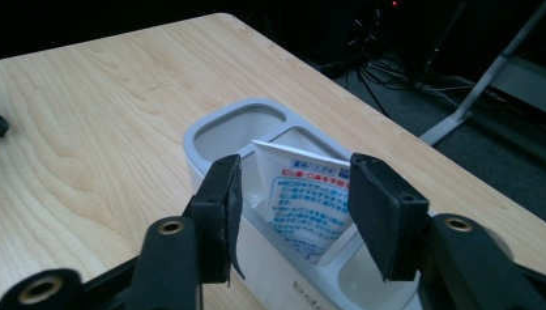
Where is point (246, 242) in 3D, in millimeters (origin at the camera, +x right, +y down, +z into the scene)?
(-15, 49, 160)

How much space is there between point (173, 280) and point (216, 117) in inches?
5.62

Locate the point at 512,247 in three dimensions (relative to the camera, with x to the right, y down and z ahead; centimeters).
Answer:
(23.9, 9.2, 28.1)

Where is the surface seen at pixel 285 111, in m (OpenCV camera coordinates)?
(0.009, -0.030, 0.201)

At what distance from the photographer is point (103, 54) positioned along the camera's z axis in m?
0.41

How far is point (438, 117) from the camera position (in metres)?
1.63

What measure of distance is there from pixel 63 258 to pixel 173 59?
0.30m

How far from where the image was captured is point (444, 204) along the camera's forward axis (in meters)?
0.31

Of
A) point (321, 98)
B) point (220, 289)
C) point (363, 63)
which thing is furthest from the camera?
point (363, 63)

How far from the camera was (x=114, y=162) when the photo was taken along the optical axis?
0.29 meters

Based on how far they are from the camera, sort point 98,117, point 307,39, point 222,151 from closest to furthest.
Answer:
1. point 222,151
2. point 98,117
3. point 307,39

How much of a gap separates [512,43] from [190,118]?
154.7 cm

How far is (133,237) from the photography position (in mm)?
239

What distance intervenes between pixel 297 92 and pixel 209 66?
136mm

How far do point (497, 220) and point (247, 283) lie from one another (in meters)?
0.28

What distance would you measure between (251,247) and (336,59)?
1.70 m

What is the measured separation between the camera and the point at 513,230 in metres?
0.29

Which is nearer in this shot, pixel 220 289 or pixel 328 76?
pixel 220 289

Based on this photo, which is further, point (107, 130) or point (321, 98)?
point (321, 98)

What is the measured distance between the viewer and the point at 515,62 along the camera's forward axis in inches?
50.71

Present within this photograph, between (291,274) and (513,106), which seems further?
(513,106)

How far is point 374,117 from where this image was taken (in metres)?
0.39

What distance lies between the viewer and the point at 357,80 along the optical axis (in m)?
1.79
